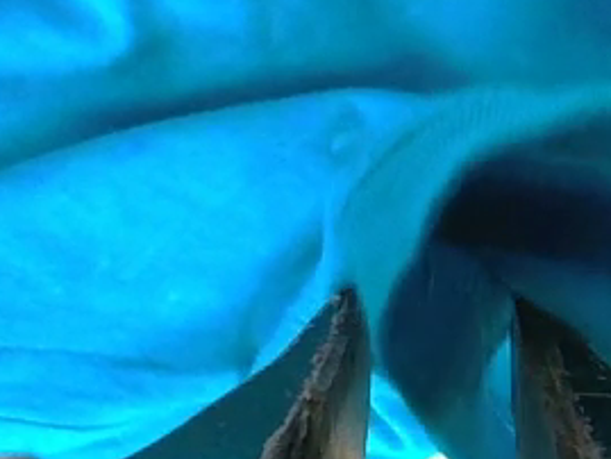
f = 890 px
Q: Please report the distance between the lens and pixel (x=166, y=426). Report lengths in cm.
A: 19 cm
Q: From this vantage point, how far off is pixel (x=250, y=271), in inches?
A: 7 in
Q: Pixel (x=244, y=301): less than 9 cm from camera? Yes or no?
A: no
